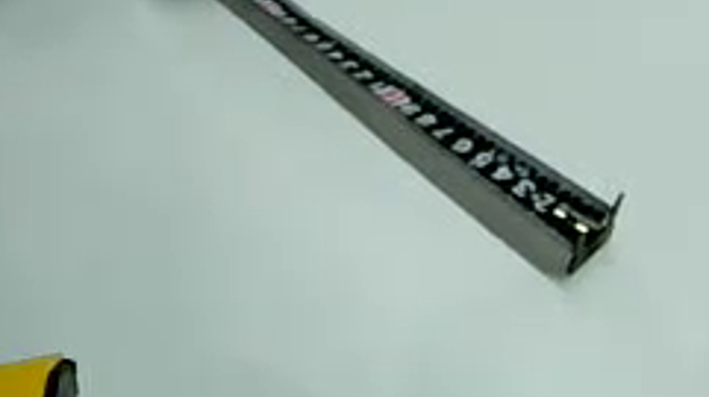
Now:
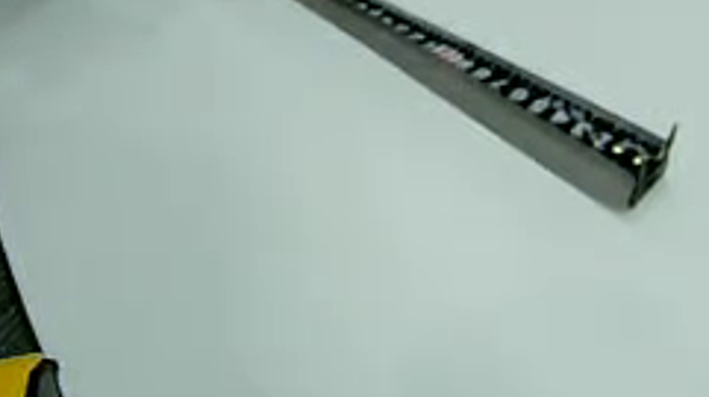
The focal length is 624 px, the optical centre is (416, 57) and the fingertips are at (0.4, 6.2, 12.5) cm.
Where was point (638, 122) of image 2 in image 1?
[583, 185]
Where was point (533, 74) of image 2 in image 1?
[479, 124]
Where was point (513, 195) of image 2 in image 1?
[446, 255]
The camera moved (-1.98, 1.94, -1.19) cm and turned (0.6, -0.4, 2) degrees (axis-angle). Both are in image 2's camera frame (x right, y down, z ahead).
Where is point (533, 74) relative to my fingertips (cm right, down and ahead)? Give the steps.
Same point in image 1: (479, 124)
Lens distortion: small
Without the rotation = (479, 124) rotated by (-0.6, 0.4, -2) degrees = (486, 128)
Disparity in y = 128 − 74 = 54 px
Pixels from centre = 128 − 57 = 71 px
Depth = (focal length × move down − pixels from centre × move ahead) ÷ disparity = (624 × 1.94 − 71 × (-1.19)) ÷ 54 = (1210.56 − (-84.49)) ÷ 54 = 1295.05 ÷ 54 = 24.0 cm
Right of the camera = (x − centre x) × depth ÷ focal length = (533 − 416) × 24.0 ÷ 624 = 4.5 cm
Down from the camera = (y − centre y) × depth ÷ focal length = (74 − 57) × 24.0 ÷ 624 = 0.7 cm
From the fingertips = (right, down, depth) − fingertips = (4.5, 0.7, 24.0) − (0.4, 6.2, 12.5) = (4.1, -5.5, 11.5) cm
If I closed now, would that point be between the fingertips? no
